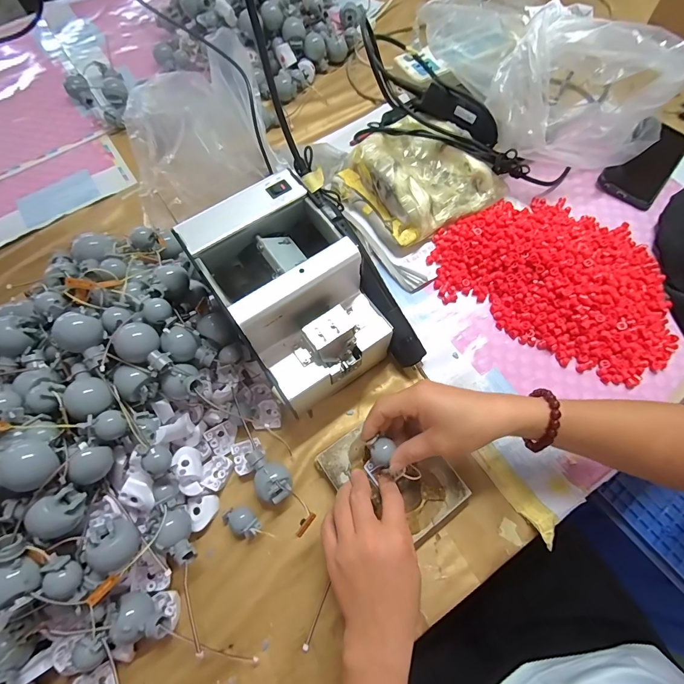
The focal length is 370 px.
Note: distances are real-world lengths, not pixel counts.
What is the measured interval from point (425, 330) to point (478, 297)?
8.5 centimetres

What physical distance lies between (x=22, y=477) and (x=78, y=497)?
0.141 feet

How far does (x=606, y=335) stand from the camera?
43.3 cm

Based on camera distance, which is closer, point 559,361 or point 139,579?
point 139,579

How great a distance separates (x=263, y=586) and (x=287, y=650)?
2.22 inches

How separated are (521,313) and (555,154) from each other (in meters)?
0.227

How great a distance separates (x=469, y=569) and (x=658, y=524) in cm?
65.3

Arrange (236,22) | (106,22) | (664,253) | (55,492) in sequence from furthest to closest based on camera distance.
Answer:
1. (106,22)
2. (236,22)
3. (664,253)
4. (55,492)

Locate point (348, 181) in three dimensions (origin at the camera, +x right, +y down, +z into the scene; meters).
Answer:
(0.010, -0.224, 0.524)

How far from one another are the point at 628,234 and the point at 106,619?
72.2 centimetres

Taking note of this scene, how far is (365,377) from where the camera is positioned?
431 mm

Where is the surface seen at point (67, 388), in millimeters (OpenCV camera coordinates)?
(-240, 40, 328)

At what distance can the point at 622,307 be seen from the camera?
444 millimetres

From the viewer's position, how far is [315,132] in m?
0.611

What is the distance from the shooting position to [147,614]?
0.321 m

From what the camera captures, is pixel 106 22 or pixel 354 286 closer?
pixel 354 286

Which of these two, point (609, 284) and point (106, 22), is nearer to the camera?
point (609, 284)

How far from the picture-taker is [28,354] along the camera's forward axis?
35.5 cm

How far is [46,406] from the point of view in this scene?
319 mm

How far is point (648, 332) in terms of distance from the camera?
441mm

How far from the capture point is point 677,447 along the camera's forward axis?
0.998 feet

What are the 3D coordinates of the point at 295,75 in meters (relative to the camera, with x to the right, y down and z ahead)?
(-0.080, -0.457, 0.644)

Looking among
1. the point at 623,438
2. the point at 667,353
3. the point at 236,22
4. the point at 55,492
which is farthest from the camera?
the point at 236,22
